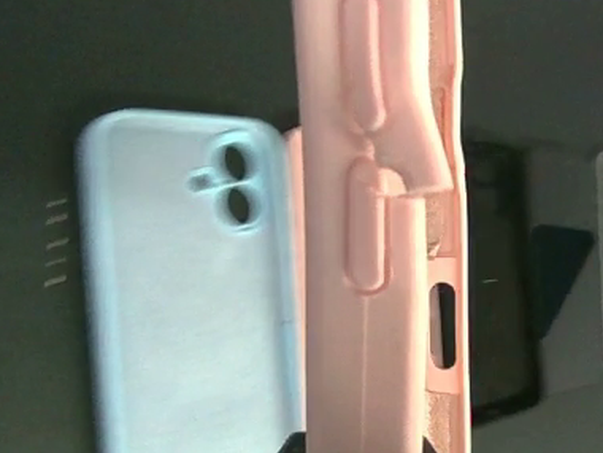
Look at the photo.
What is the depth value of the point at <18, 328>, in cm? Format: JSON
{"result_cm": 21}
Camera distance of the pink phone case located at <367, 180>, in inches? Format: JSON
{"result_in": 2}
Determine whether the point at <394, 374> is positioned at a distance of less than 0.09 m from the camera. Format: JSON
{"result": true}
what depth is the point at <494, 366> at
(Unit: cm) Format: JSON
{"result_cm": 33}
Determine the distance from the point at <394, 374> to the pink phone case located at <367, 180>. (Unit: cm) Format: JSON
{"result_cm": 2}
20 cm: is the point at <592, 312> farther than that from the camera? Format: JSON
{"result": true}
